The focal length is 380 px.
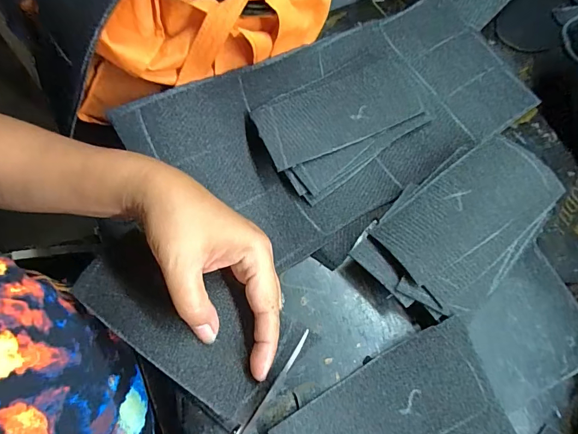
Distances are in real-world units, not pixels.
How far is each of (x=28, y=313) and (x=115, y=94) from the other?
0.25 meters

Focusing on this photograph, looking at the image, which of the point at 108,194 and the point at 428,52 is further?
the point at 428,52

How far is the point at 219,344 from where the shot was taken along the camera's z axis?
0.25 meters

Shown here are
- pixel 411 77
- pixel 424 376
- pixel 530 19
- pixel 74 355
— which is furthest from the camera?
pixel 530 19

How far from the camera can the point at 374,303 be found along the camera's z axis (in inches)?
14.30

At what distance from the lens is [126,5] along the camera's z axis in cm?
34.4

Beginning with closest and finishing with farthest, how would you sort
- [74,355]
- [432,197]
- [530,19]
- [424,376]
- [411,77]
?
[74,355] < [424,376] < [432,197] < [411,77] < [530,19]

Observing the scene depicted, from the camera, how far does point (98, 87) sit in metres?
0.38

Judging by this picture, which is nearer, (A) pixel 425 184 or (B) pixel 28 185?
(B) pixel 28 185

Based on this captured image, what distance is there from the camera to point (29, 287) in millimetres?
222

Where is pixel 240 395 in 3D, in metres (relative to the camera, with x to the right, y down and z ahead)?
(-0.032, 0.116, 0.241)

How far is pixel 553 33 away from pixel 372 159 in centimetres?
31.8

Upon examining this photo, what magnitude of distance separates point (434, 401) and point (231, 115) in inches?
12.65

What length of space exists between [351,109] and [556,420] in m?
0.35

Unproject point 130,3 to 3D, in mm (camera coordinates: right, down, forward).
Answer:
(-140, -188, 344)

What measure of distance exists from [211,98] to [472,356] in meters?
0.33

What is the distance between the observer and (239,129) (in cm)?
38.8

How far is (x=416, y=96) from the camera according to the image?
42.9cm

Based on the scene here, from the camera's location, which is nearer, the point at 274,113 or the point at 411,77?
the point at 274,113

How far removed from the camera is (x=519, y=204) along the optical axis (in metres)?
0.36

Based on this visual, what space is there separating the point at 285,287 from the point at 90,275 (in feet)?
0.55

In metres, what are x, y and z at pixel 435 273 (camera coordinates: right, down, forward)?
(0.127, 0.049, 0.333)

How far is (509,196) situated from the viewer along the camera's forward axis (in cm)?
36.5
